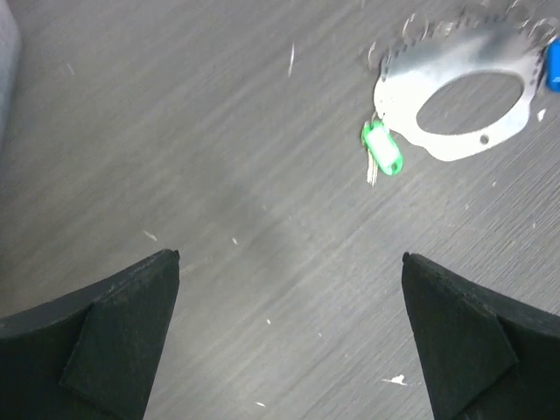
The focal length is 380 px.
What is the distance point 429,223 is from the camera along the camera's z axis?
0.331 meters

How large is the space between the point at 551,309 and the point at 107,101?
0.434 m

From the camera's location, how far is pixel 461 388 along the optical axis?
0.093 meters

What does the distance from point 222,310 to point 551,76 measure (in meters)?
0.364

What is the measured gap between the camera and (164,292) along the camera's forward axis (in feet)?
0.437

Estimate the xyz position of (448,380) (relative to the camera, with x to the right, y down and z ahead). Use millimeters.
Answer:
(46, 47, 101)

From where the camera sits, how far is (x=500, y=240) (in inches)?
13.33

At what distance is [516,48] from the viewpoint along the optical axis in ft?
1.124

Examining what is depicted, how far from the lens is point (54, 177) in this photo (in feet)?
0.981

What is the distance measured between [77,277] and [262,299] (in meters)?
0.146

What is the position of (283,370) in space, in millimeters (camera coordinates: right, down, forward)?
(4, 135, 317)

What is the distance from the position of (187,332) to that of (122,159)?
0.487 feet

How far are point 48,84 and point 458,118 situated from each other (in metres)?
0.343

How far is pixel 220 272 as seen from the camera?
312 millimetres

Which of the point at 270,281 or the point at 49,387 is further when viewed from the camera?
the point at 270,281

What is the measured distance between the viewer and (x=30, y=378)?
0.067m

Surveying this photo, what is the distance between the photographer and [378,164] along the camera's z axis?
32.7 centimetres

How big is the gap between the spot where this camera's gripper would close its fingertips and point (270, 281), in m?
0.172

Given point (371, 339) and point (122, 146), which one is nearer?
point (122, 146)

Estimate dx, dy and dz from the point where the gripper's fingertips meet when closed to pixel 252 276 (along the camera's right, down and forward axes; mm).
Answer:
(-26, 37, 165)

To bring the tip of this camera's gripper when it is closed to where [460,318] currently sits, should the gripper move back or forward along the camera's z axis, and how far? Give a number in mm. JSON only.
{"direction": "back", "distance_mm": 55}

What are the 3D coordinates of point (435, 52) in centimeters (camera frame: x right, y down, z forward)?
(14.0, -14.1, 33.4)

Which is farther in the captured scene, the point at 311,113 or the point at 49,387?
the point at 311,113

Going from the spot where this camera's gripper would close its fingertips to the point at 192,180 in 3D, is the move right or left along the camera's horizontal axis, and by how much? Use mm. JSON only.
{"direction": "left", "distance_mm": 74}

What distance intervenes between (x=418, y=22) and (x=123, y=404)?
1.181ft
